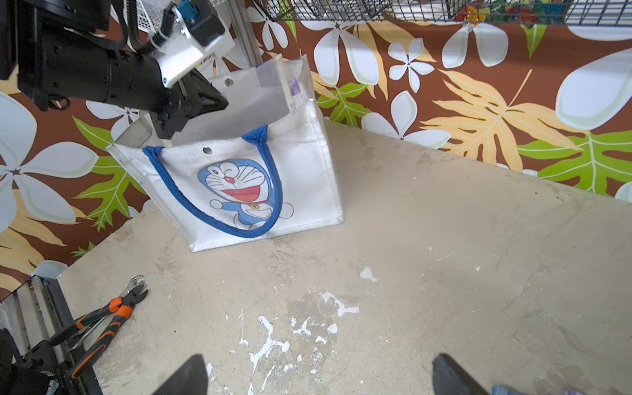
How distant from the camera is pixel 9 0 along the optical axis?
0.227 metres

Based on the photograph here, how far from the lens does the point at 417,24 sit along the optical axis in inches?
19.97

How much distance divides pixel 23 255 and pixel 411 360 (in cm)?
79.5

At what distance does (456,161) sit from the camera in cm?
57.2

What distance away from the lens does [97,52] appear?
27.4 centimetres

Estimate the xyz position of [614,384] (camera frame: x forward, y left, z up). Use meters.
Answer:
(0.290, -0.329, -0.192)

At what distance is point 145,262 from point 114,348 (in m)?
0.163

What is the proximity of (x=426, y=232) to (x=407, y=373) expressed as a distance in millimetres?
215

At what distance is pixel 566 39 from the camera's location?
1.284ft

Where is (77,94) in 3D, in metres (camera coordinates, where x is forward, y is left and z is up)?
(0.276, 0.233, 0.093)

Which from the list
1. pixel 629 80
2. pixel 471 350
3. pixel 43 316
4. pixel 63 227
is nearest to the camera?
pixel 471 350

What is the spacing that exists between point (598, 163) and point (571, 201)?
68mm

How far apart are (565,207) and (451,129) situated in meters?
0.234

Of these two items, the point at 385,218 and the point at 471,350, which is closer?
the point at 471,350

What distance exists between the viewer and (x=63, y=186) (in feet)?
1.991

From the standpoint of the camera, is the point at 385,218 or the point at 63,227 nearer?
the point at 385,218

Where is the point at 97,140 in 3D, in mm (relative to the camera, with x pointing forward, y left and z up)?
(630, 493, 117)

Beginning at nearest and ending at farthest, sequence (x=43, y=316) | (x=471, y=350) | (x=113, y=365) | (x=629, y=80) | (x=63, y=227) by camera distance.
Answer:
(x=471, y=350) → (x=629, y=80) → (x=113, y=365) → (x=43, y=316) → (x=63, y=227)

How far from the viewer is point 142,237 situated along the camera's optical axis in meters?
0.625

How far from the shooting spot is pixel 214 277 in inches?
19.90

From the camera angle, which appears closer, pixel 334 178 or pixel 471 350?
pixel 471 350

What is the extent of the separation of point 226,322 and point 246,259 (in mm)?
113

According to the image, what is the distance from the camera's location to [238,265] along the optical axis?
20.15 inches
